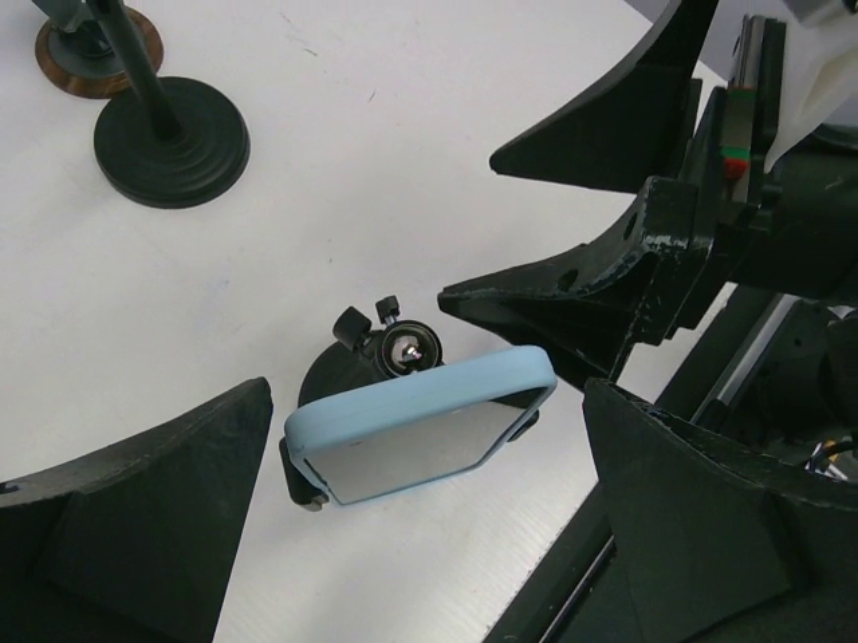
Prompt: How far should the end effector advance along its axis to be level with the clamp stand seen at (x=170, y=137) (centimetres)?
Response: 27.9cm

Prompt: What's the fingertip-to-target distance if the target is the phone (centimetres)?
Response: 2.1cm

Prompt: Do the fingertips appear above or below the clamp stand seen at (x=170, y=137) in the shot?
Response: below

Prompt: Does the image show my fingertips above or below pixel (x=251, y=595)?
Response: above

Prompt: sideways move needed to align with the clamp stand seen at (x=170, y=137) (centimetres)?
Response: 19.6cm left

